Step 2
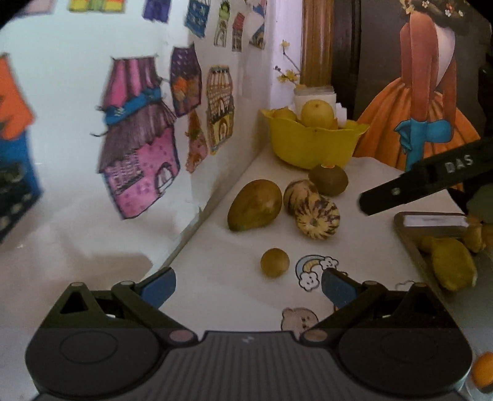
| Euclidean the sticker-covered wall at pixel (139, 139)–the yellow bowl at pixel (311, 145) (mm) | 294 |
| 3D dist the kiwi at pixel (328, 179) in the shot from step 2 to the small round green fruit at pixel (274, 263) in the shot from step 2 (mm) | 183 |
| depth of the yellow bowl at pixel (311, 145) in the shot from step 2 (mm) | 361 |
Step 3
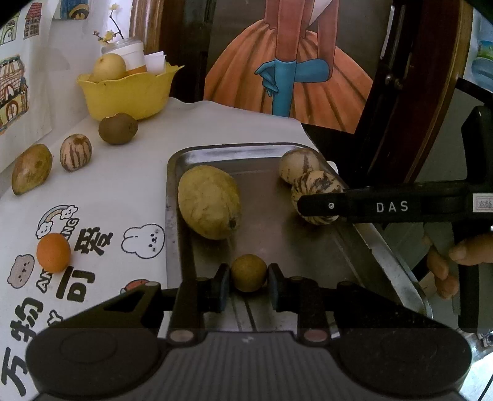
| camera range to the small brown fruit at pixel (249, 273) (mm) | 145 |
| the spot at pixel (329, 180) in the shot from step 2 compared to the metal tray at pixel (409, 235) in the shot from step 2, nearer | metal tray at pixel (409, 235) in the shot from step 2 |
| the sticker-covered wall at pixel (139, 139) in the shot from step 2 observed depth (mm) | 138 |
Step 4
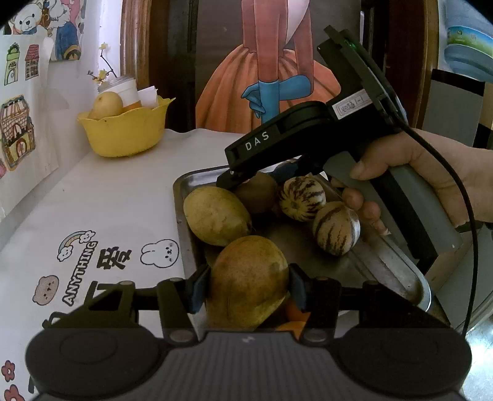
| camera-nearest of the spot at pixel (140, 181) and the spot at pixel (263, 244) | spot at pixel (263, 244) |
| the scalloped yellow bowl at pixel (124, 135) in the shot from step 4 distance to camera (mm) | 352 |
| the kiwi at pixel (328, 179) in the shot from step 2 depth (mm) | 325 |
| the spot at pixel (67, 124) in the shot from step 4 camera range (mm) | 323 |
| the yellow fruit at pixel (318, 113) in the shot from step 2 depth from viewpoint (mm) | 314 |
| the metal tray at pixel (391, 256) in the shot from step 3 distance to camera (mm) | 185 |
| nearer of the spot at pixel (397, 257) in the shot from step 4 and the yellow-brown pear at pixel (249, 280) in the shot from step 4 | yellow-brown pear at pixel (249, 280) in the shot from step 4 |
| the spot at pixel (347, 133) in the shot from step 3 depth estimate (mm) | 801 |
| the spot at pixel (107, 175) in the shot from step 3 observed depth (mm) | 240 |
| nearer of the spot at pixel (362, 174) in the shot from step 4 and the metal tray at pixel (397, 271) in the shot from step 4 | spot at pixel (362, 174) in the shot from step 4 |
